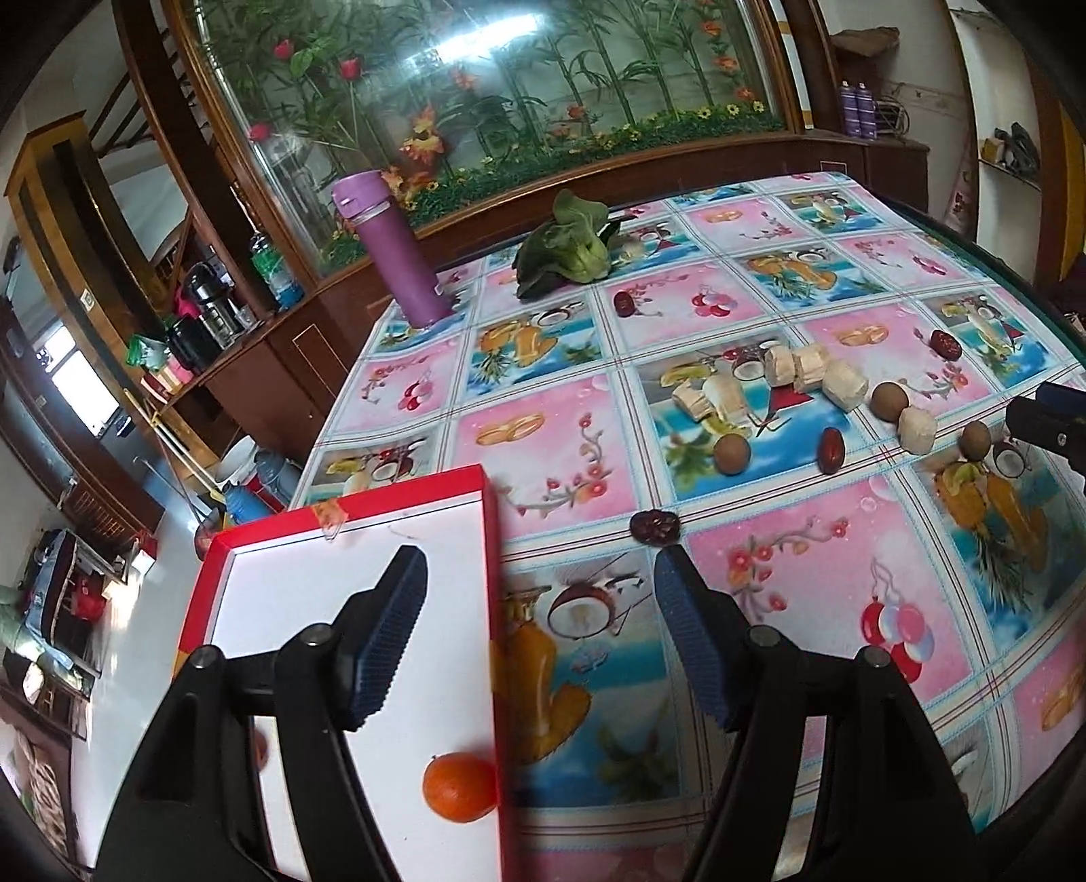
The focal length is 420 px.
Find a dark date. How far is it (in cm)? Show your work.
Position in the image: (653, 526)
Endpoints: (628, 528), (680, 528)
Apparent span = 680 - 628 = 52 px
Real span ≈ 2.6 cm
Distance from the camera = focal length * real span / apparent span = 420 * 2.6 / 52 = 21.0 cm
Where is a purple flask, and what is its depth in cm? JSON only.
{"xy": [398, 252], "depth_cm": 44.0}
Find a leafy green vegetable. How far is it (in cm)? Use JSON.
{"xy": [567, 248], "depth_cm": 39.4}
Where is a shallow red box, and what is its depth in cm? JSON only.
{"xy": [303, 588], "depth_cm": 24.7}
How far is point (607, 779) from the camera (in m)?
0.13
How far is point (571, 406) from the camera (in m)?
0.30
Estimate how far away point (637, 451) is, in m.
0.25
